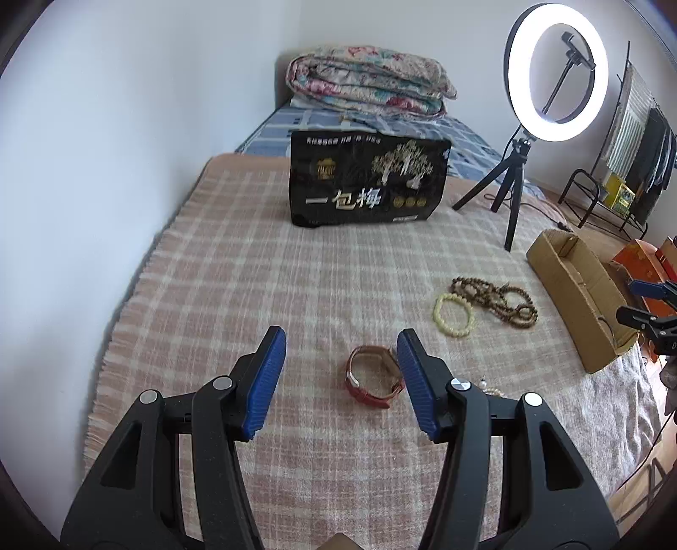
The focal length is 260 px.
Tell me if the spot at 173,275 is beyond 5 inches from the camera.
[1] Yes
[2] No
1
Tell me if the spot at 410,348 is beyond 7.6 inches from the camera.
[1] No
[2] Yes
1
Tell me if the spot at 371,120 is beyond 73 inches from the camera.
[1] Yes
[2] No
2
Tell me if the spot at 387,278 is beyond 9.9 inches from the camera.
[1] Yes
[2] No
1
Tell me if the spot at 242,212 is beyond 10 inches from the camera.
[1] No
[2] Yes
2
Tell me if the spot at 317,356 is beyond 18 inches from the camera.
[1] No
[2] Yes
1
